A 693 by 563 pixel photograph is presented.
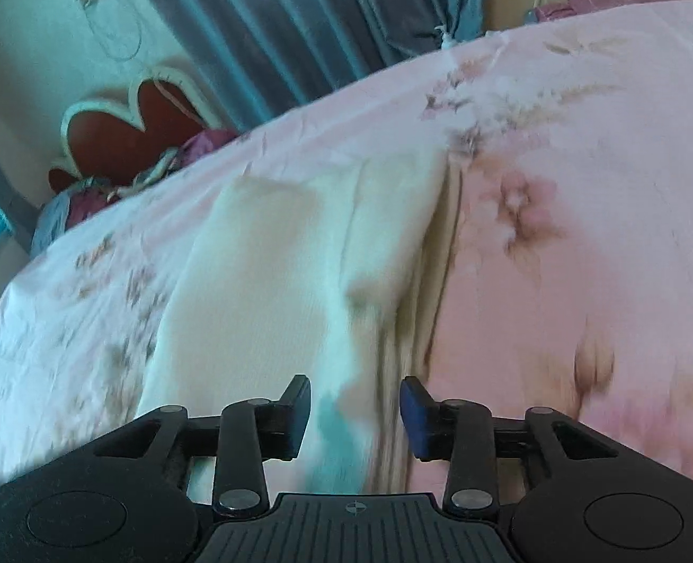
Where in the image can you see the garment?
(285, 277)

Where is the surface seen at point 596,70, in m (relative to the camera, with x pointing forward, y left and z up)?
(0.268, -0.224, 0.193)

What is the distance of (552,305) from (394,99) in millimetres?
300

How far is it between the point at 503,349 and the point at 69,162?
2589 millimetres

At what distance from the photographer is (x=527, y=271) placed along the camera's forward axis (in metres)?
0.197

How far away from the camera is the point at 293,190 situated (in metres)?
0.281

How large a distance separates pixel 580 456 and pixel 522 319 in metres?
0.120

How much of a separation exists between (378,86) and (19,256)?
99.13 inches

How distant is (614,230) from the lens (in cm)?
17.9

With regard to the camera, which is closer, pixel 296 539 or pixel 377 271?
pixel 296 539

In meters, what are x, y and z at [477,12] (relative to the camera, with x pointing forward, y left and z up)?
(1.099, -0.452, 0.946)

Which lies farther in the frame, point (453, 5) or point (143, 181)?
point (143, 181)

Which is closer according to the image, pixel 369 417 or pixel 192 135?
pixel 369 417

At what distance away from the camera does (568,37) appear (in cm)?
32.2

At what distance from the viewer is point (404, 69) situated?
41.9cm

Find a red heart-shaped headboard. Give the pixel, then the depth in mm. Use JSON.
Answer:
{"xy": [133, 119], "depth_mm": 1671}

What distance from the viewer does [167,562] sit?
0.130 feet

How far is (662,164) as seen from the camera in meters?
0.182

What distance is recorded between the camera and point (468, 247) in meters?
0.229
